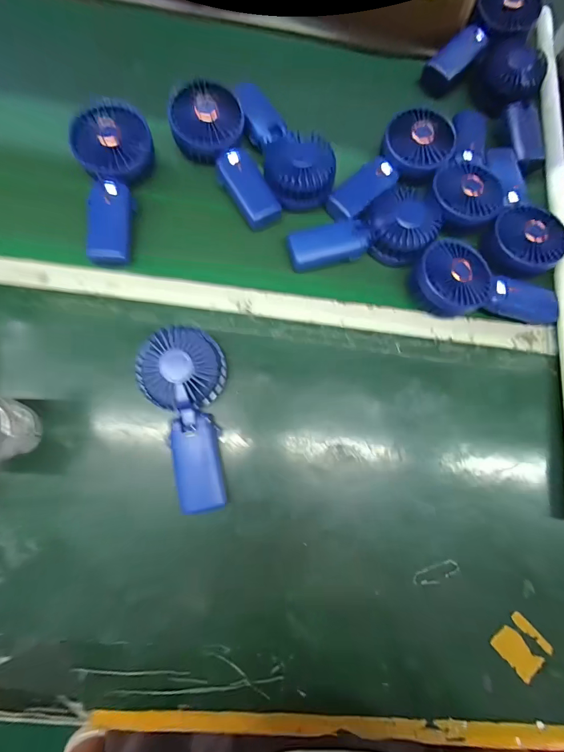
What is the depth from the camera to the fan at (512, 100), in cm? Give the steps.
Edge pixels: (524, 39), (521, 165)
Actual size across the view ~ 17.4 cm
Size in the image = sqrt((524 - 521)**2 + (165 - 39)**2) = 126 px
Focal length ~ 320 px
Depth = focal length * actual size / size in the image = 320 * 17.4 / 126 = 44.2 cm
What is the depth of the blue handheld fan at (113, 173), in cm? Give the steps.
Edge pixels: (103, 101), (128, 263)
Actual size across the view ~ 18.8 cm
Size in the image = sqrt((128 - 103)**2 + (263 - 101)**2) = 164 px
Depth = focal length * actual size / size in the image = 320 * 18.8 / 164 = 36.7 cm
